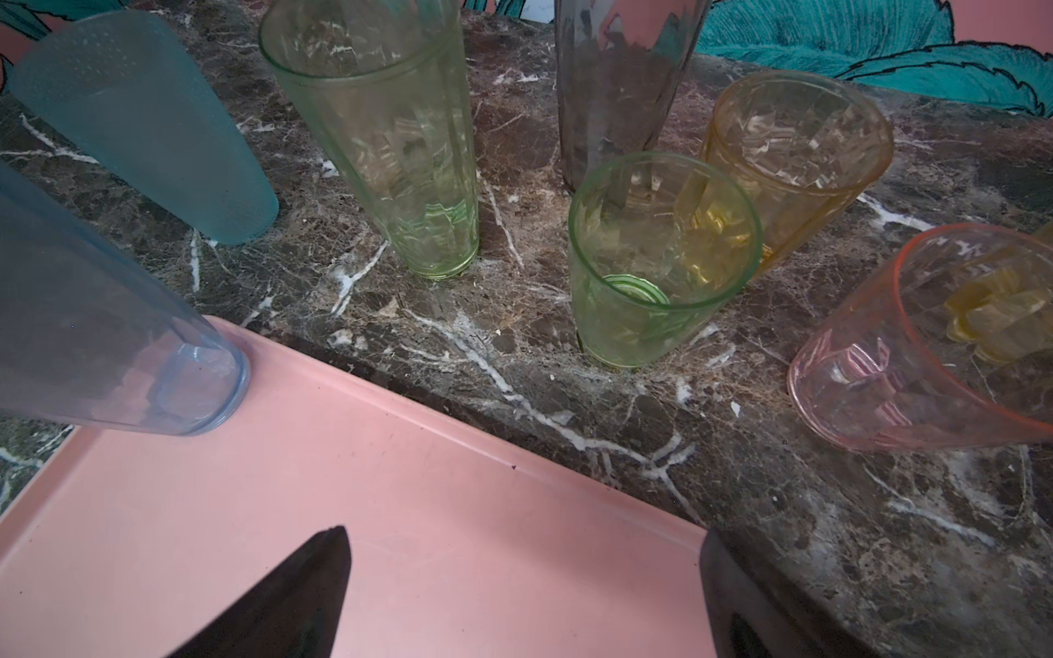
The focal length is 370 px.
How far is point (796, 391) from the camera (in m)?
0.21
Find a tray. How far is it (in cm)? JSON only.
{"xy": [510, 558], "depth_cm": 19.3}
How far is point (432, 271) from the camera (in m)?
0.26
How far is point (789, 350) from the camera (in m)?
0.23
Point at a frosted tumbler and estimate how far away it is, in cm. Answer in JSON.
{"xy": [148, 103], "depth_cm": 19.7}
